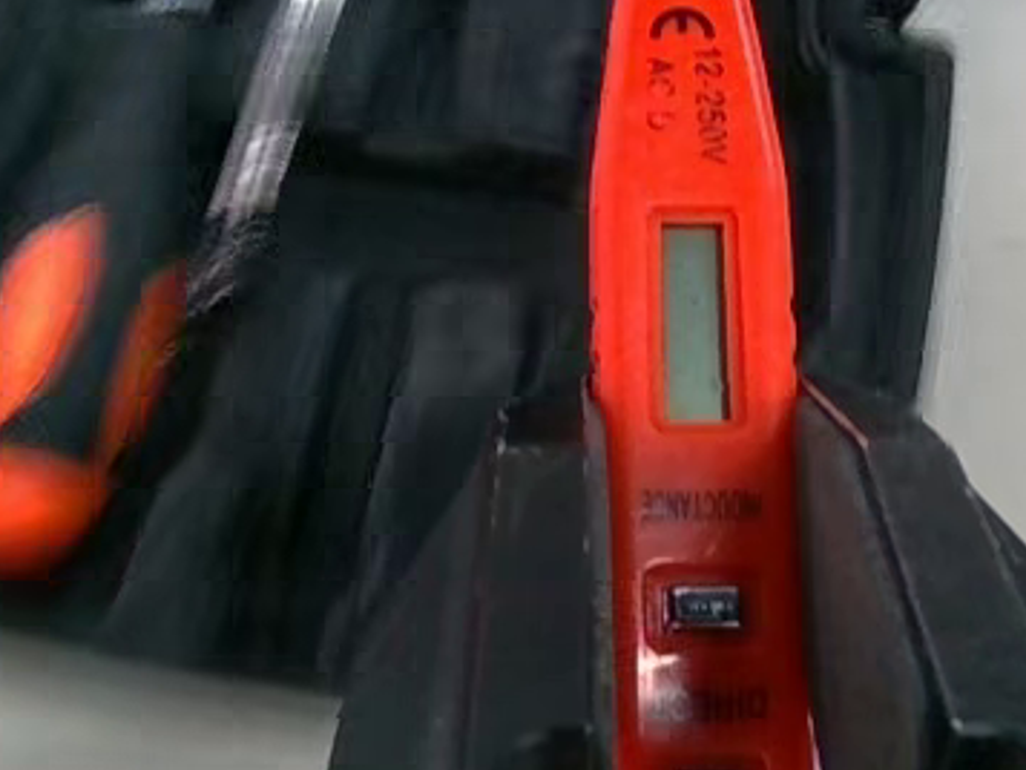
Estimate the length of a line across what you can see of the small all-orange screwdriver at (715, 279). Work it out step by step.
Physical span ~ 1.7 cm
Opposite edges: (589, 284), (793, 276)
Span in pixels = sqrt((793 - 589)**2 + (284 - 276)**2) = 204 px
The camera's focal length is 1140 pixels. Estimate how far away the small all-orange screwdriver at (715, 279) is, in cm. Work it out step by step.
Depth = focal length * physical span / span in pixels = 1140 * 1.7 / 204 = 9.5 cm
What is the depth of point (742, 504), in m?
0.09
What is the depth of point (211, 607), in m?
0.13
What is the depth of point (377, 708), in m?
0.06
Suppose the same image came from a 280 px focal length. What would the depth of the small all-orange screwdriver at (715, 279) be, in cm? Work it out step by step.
Depth = focal length * physical span / span in pixels = 280 * 1.7 / 204 = 2.3 cm
